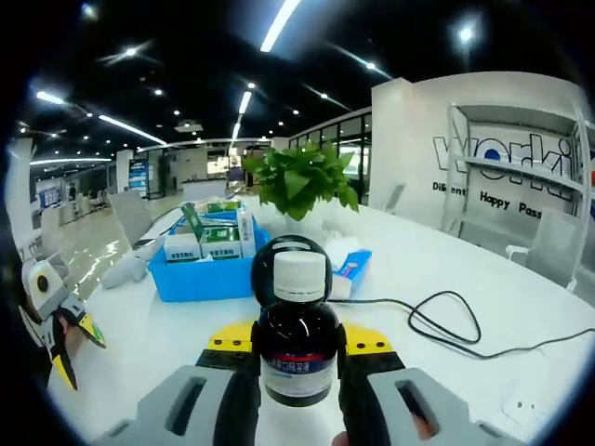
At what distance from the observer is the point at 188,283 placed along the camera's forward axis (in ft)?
0.884

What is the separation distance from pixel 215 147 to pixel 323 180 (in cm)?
596.4

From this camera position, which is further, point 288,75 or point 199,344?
point 288,75

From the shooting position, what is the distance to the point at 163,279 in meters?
0.251

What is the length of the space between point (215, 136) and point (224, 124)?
48.6 cm

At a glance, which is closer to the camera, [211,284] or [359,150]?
[211,284]

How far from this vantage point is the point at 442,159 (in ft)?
6.400

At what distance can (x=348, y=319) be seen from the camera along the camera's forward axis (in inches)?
10.70

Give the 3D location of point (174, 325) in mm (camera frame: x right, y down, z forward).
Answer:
(-196, 145, 219)

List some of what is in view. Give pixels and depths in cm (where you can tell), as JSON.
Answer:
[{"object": "potted plant", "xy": [299, 180], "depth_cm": 50.1}, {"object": "dark medicine bottle", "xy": [297, 344], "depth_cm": 8.5}, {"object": "cable", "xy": [446, 324]}]

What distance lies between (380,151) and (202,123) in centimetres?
506.5

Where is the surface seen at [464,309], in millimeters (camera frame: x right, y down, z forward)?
(294, 150, 252)

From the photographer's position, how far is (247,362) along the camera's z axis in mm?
62

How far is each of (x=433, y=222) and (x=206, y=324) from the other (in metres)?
2.710

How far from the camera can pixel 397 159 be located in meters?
2.484

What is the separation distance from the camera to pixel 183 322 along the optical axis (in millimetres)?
230

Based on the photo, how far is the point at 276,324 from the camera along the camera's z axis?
9.1cm

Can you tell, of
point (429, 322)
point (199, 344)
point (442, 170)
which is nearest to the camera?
point (199, 344)
